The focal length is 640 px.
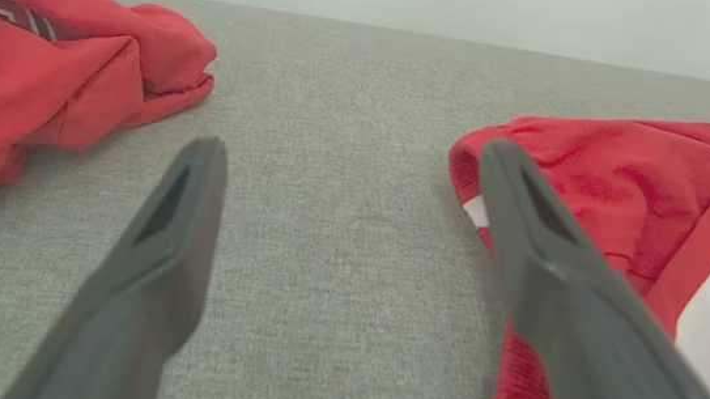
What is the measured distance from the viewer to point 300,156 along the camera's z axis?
0.306m

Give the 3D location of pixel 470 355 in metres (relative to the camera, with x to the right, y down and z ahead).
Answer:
(0.041, 0.056, 0.239)

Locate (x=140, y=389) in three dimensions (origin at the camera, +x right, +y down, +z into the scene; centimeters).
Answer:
(-2.5, 2.2, 7.6)

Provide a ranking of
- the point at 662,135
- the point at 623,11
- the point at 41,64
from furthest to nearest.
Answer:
the point at 623,11 > the point at 662,135 > the point at 41,64

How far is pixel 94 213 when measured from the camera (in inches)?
10.01

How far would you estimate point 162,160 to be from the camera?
0.936 ft

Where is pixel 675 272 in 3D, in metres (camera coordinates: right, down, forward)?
(0.128, 0.029, 0.261)

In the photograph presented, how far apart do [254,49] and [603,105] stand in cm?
23.3

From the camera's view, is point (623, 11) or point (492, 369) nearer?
point (492, 369)

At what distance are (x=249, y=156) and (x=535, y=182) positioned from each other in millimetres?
217

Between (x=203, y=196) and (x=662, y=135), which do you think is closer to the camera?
(x=203, y=196)

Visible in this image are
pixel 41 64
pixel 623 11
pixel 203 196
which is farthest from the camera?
pixel 623 11

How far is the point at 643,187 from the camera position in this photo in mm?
279

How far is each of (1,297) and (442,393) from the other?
158mm

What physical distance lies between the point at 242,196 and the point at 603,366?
0.721 feet

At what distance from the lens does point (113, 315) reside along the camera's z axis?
7.5 centimetres

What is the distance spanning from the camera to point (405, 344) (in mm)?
237

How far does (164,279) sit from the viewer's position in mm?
82

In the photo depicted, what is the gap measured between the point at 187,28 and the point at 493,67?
23.1 cm

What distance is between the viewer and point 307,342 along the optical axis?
9.10 inches

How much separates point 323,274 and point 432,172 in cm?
9.1

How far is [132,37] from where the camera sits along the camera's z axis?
10.82 inches

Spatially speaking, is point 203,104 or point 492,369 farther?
point 203,104
